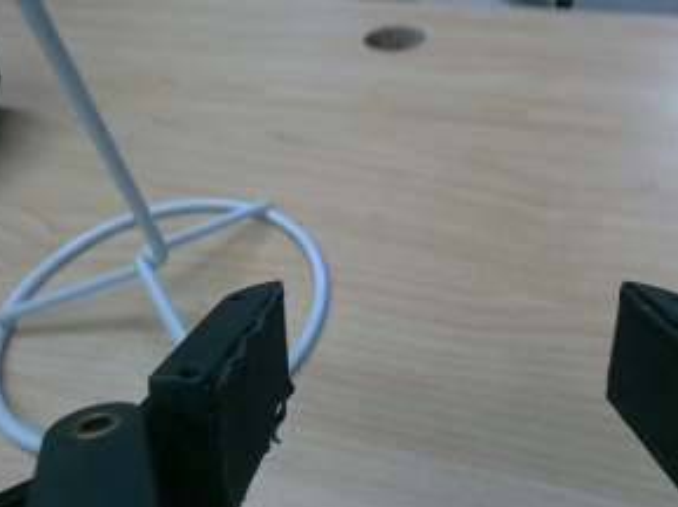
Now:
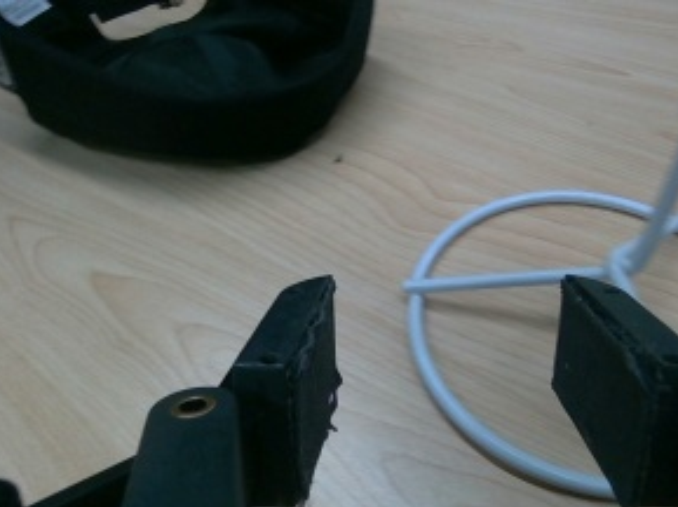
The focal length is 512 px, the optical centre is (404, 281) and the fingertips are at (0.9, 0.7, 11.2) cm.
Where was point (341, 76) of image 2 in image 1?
out of view
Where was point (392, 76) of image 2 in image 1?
[39, 125]
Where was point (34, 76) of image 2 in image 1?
out of view
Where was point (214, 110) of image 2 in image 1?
out of view
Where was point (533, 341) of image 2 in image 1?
[112, 342]
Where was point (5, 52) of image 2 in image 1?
out of view
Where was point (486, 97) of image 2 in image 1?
[128, 131]
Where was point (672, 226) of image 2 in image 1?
[241, 213]
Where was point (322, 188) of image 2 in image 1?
out of view
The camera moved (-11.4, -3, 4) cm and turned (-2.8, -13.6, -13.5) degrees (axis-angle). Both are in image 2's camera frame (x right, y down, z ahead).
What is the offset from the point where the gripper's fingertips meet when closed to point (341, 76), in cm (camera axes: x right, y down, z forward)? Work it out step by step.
Same point in image 1: out of view, so can't triangulate
Depth ≈ 26.7 cm
Right of the camera = (x - centre x) * depth / focal length = (341 - 404) * 26.7 / 512 = -3.3 cm
Down from the camera = (y - centre y) * depth / focal length = (76 - 281) * 26.7 / 512 = -10.7 cm
Offset = (right, down, depth) - fingertips = (-3.3, -10.7, 26.7) - (0.9, 0.7, 11.2) = (-4.2, -11.4, 15.5) cm
Between the fingers? no
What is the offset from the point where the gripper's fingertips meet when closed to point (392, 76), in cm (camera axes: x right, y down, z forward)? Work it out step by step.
Same point in image 1: (39, 125)
Lens distortion: small
With the camera's turn undone = (39, 125) rotated by (2.8, 13.6, 13.5) degrees = (235, 57)
Parallax in x = 235 - 392 = -157 px
Pixels from centre = 235 - 404 = -169 px
Depth = (focal length * move right - pixels from centre * move ahead) / parallax = (512 * (-11.4) - (-169) * 4) / (-157) = (-5836.8 - (-676)) / (-157) = -5160.8 / (-157) = 32.9 cm
Right of the camera = (x - centre x) * depth / focal length = (392 - 404) * 32.9 / 512 = -0.8 cm
Down from the camera = (y - centre y) * depth / focal length = (76 - 281) * 32.9 / 512 = -13.2 cm
Offset = (right, down, depth) - fingertips = (-0.8, -13.2, 32.9) - (0.9, 0.7, 11.2) = (-1.7, -13.9, 21.7) cm
Between the fingers? no
